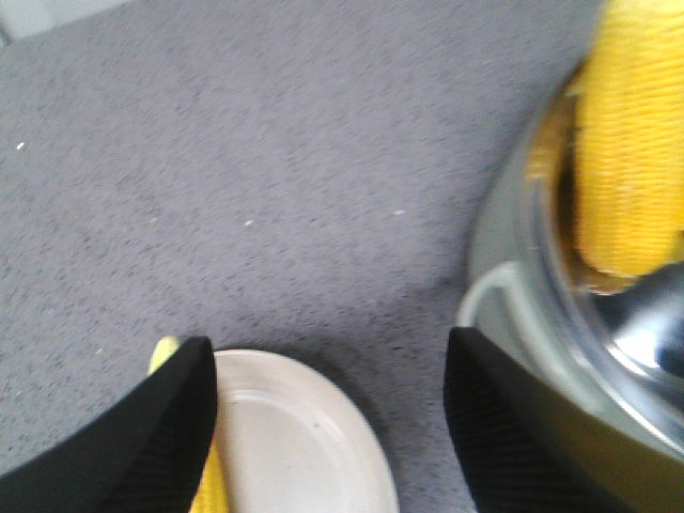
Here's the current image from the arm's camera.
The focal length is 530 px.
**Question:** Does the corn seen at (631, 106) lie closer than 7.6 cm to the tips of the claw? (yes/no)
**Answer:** No

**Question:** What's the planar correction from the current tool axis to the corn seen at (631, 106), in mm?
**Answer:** Move the gripper 123 mm to the right and 41 mm up.

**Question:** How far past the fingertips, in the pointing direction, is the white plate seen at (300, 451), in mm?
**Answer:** About 149 mm.

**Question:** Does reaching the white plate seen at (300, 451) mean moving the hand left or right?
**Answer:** Left, as far as I can tell.

